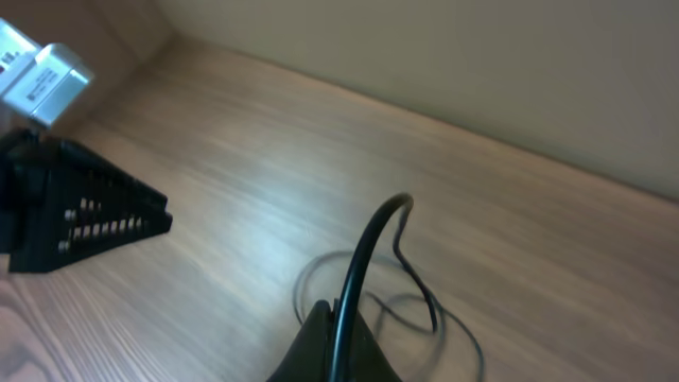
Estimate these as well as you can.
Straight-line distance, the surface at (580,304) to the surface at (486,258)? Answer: Approximately 0.106 m.
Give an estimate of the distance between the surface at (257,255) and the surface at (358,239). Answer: Approximately 0.146 m.
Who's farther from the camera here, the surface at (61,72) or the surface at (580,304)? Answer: The surface at (580,304).
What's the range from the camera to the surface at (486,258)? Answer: Approximately 0.423 m.
